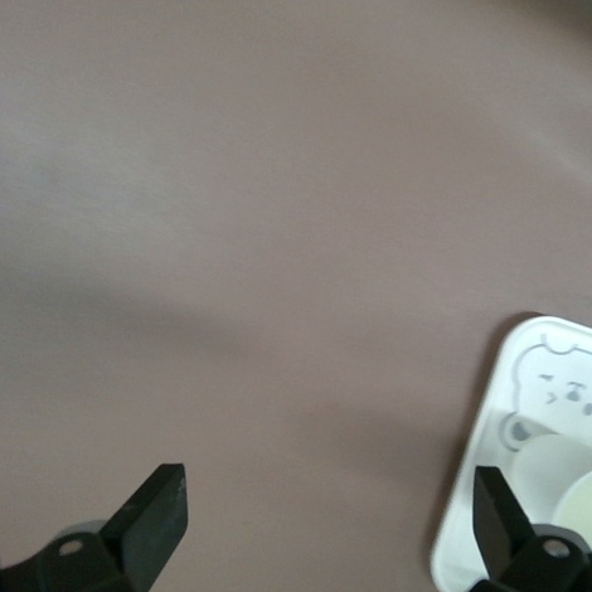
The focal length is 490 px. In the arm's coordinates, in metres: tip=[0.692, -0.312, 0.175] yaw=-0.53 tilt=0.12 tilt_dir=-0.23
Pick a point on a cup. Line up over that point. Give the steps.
Cup: pixel (571, 485)
Where the gripper would land: (316, 384)
Gap right in the picture ≈ 0.150 m
Gap up in the picture ≈ -0.054 m
Picture right, in the arm's axes = (cos(yaw), sin(yaw)) = (cos(-0.53), sin(-0.53)) = (0.863, -0.506)
Picture up, in the arm's axes = (-sin(yaw), cos(yaw)) = (0.506, 0.863)
Move = gap right × picture right + gap up × picture up = 0.150 × (0.863, -0.506) + (-0.054) × (0.506, 0.863) = (0.102, -0.123) m
Target = tip + move = (0.692, -0.312) + (0.102, -0.123) = (0.794, -0.435) m
Distance to move = √(0.102² + (-0.123)²) = 0.160 m
Already lined up (within 0.02 m)? 0.160 ≥ 0.02, so no
